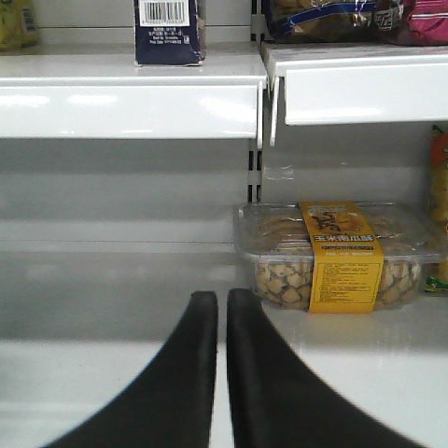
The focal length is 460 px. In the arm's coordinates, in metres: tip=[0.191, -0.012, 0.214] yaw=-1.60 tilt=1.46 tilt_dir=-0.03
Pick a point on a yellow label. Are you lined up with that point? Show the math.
Yellow label: at (345, 257)
Spot straight below the gripper: (221, 322)
Gap right in the image ≈ 0.134 m
Gap up in the image ≈ 0.319 m
Image right, in the arm's axes = (cos(yaw), sin(yaw)) = (cos(-1.60), sin(-1.60)) = (-0.029, -1.000)
Image up, in the arm's axes = (-sin(yaw), cos(yaw)) = (1.000, -0.029)
Move = gap right × image right + gap up × image up = 0.134 × (-0.029, -1.000) + 0.319 × (1.000, -0.029) = (0.315, -0.143) m
New position = tip + move = (0.191, -0.012) + (0.315, -0.143) = (0.506, -0.155) m
Distance to move = √(0.315² + (-0.143)²) = 0.346 m
Lined up (within 0.02 m)? 0.346 ≥ 0.02, so no
